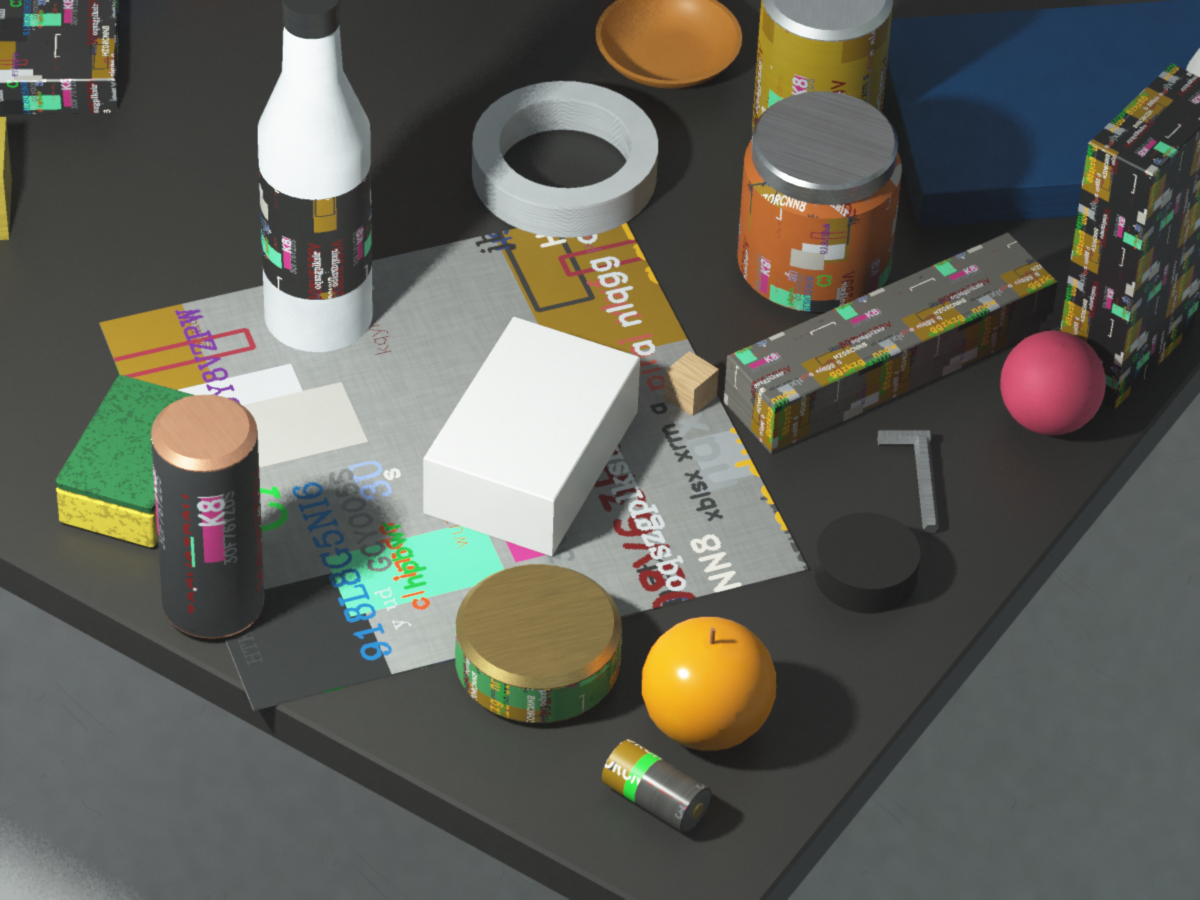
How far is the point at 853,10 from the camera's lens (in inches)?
96.61

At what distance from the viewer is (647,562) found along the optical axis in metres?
2.306

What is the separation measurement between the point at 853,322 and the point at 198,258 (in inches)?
14.71

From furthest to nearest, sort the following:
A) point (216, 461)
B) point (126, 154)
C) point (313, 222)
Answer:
1. point (126, 154)
2. point (313, 222)
3. point (216, 461)

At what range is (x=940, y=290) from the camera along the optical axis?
2.404 meters

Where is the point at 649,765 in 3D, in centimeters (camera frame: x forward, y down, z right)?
(217.9, 15.7, 2.5)

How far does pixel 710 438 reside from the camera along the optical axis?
93.33 inches

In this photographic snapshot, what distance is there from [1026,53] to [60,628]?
95.2 centimetres

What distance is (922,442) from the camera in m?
2.365

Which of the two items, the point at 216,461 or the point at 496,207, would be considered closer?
the point at 216,461

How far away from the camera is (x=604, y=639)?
2222mm

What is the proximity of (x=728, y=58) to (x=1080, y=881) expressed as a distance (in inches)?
29.51

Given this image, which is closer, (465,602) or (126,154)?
(465,602)

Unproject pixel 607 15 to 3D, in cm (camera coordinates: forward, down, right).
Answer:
(258.4, -25.7, 0.4)

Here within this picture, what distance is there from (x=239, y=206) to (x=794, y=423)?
0.359 meters

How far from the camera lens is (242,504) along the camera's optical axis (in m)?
2.194

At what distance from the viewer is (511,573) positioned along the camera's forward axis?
2251 millimetres
